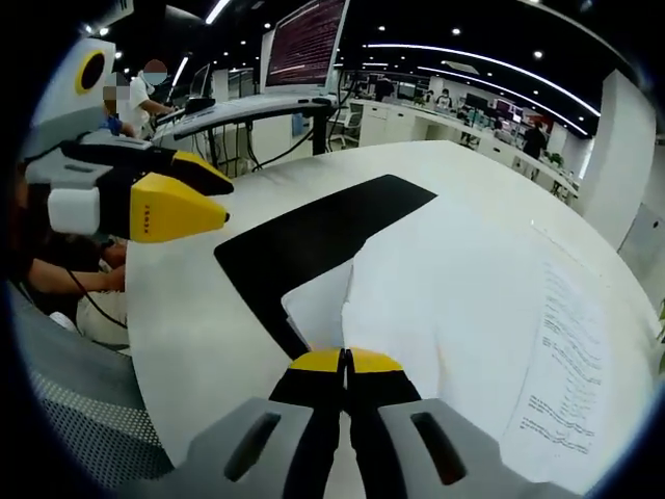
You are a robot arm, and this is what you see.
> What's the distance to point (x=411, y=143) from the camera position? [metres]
0.624 m
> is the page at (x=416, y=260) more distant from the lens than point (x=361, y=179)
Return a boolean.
false
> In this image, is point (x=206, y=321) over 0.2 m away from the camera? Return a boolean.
false
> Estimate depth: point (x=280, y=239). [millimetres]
217 mm
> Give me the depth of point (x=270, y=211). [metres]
0.257 m
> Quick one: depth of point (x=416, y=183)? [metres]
0.357 m
